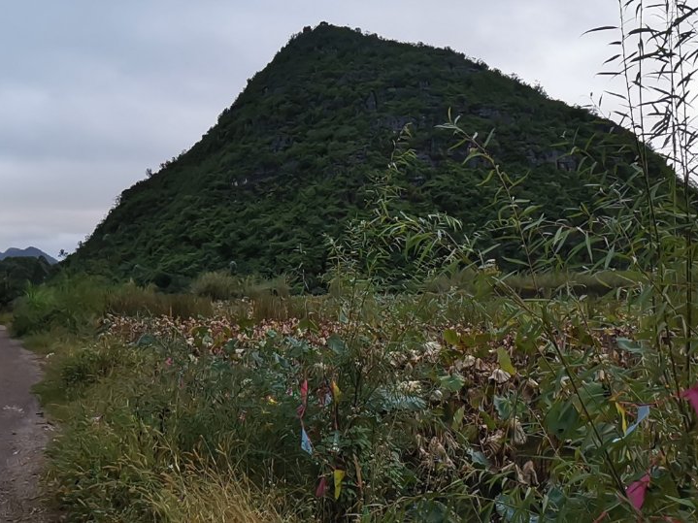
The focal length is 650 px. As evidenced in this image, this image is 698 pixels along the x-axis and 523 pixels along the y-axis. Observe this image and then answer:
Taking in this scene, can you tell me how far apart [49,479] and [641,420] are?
2.89 m

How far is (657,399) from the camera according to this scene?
52.2 inches

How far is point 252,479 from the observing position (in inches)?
108

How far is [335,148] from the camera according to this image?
39.2 m

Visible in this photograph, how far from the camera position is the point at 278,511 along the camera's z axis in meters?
2.51

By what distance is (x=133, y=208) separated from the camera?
42871mm

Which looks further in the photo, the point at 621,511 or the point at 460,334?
the point at 460,334

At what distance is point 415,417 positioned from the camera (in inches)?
110

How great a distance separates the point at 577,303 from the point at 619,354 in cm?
157

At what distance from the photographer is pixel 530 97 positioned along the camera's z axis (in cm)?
4725

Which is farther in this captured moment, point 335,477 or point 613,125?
point 335,477

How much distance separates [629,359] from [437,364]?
3.16 ft

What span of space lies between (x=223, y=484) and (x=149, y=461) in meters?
0.41

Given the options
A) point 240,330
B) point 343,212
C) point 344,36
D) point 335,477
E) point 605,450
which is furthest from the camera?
point 344,36

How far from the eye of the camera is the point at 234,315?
7005 millimetres

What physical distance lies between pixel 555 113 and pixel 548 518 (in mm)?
46062

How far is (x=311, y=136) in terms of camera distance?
42.0 meters

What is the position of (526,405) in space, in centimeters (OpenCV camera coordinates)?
(56, 45, 206)

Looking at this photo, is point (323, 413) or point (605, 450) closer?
point (605, 450)

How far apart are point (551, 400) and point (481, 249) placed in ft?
1.29

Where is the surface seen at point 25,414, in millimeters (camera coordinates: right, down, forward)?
(-2505, 1188, 4980)

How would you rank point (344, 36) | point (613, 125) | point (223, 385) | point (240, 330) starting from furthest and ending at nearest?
point (344, 36) > point (240, 330) > point (223, 385) > point (613, 125)

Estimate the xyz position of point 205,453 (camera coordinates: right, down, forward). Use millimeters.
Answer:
(-641, 857, 2881)
